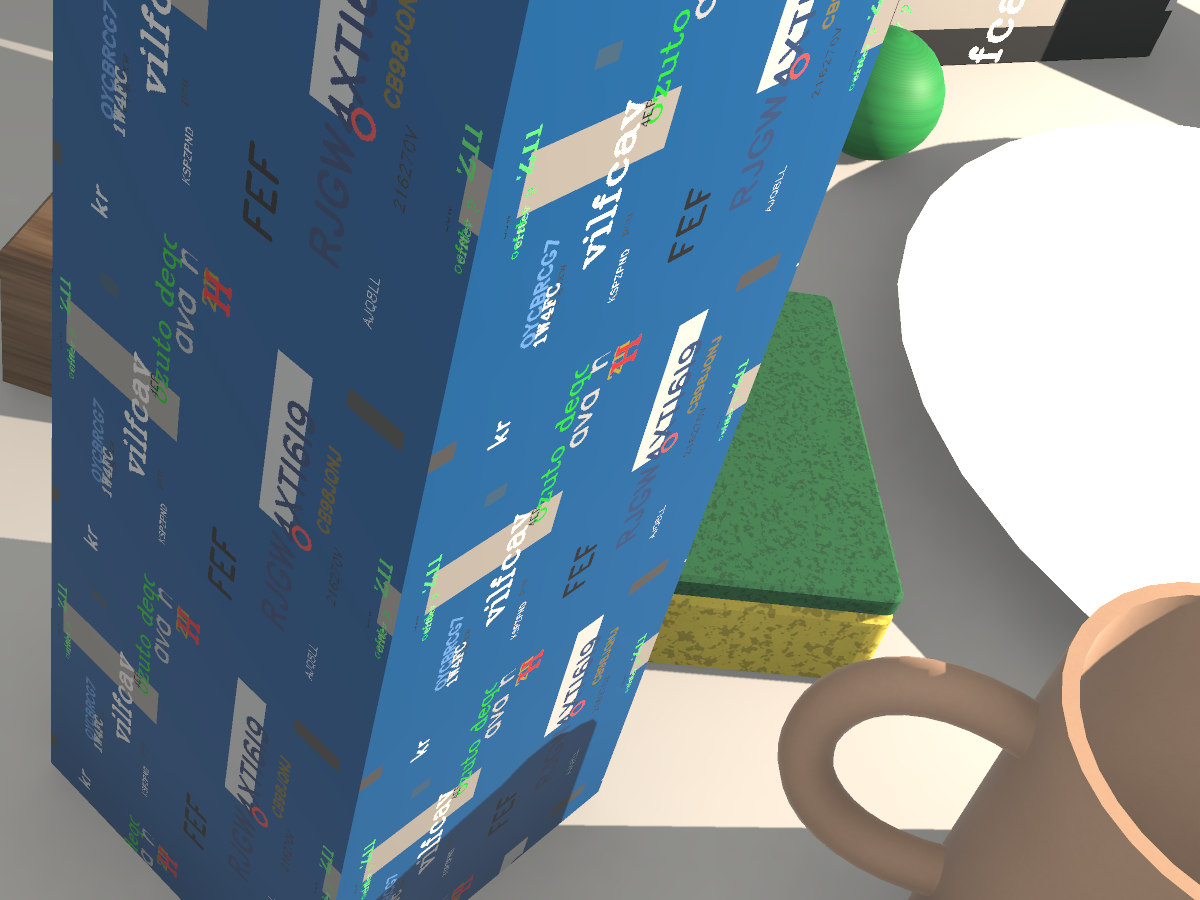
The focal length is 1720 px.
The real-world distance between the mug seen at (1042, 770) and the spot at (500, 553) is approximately 10.4 cm.
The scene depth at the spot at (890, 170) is 52.2 cm.
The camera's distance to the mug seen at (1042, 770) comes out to 27.5 cm.
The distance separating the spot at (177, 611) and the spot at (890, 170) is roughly 32.7 cm.
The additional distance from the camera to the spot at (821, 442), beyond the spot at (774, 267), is 14.1 cm.
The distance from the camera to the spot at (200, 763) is 27.0 cm.
